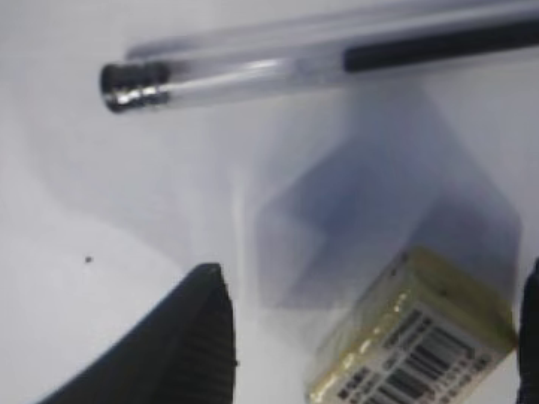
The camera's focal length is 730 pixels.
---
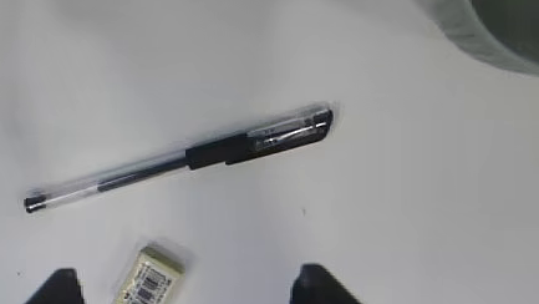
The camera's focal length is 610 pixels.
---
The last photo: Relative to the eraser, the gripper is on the right.
